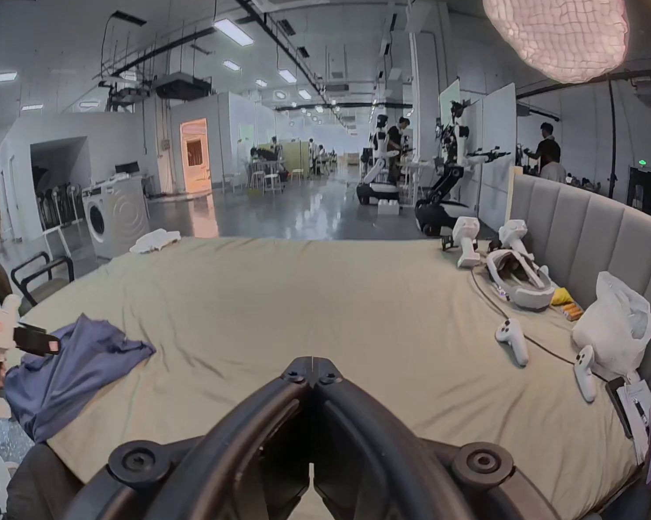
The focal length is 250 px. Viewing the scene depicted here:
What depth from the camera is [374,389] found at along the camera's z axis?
0.408 metres

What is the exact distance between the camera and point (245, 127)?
253.51 inches

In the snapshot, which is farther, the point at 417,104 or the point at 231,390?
the point at 417,104

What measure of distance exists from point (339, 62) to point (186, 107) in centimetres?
498.5

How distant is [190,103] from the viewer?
583.2 cm

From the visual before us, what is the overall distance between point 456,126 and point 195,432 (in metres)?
2.859

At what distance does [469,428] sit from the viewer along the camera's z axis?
307 mm

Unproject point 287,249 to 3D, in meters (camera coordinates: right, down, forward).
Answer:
(-0.157, -0.042, 1.037)

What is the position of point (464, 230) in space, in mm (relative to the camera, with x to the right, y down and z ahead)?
(533, -110, 859)

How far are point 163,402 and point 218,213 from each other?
4126mm

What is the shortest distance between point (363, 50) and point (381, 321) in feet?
28.063

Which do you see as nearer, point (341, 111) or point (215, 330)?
point (215, 330)

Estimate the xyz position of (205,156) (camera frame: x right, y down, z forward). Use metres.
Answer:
(-3.623, -3.125, 6.577)

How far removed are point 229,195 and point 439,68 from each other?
611.5cm

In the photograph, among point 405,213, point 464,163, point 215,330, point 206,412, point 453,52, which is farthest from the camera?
point 453,52

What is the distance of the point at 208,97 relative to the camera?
575.4cm

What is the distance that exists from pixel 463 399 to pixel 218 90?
8682mm

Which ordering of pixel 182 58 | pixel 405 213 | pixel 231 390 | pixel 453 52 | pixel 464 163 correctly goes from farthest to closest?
pixel 182 58, pixel 453 52, pixel 405 213, pixel 464 163, pixel 231 390

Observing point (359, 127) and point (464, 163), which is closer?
point (464, 163)

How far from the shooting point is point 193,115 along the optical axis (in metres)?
5.982

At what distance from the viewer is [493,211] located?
2.636 meters

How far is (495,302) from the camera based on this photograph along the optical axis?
2.051 feet

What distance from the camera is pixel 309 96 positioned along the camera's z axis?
6.516 meters
